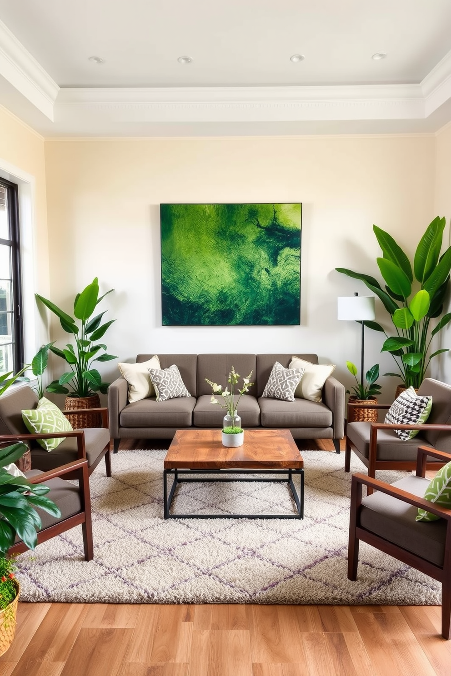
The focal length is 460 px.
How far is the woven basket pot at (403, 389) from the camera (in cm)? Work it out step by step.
Edge pixels: (395, 395), (418, 389)
Actual size ≈ 24.4 cm
Size in the image = √((418 - 395)² + (395 - 389)²) = 24 px
Depth = focal length · actual size / size in the image = 460 · 24.4 / 24 = 467.7 cm
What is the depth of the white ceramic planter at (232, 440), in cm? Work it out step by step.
Edge pixels: (221, 439), (243, 439)
Actual size ≈ 14.9 cm
Size in the image = 243 - 221 = 22 px
Depth = focal length · actual size / size in the image = 460 · 14.9 / 22 = 311.5 cm
